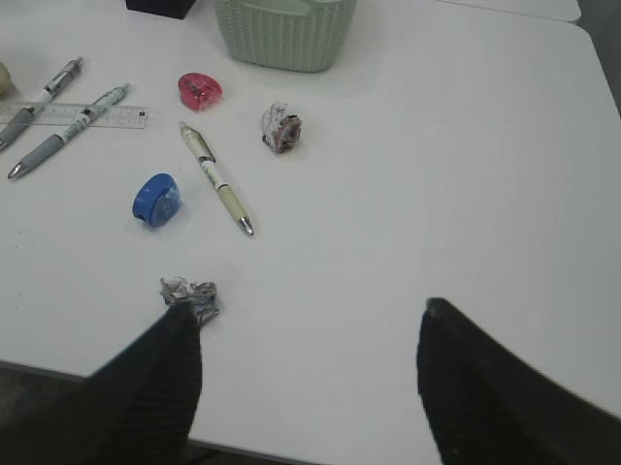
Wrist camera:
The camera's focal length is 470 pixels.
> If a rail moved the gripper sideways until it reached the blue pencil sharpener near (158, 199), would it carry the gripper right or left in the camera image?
left
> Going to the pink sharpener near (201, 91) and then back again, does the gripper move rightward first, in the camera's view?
no
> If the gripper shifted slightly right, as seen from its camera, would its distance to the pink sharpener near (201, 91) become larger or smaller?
larger
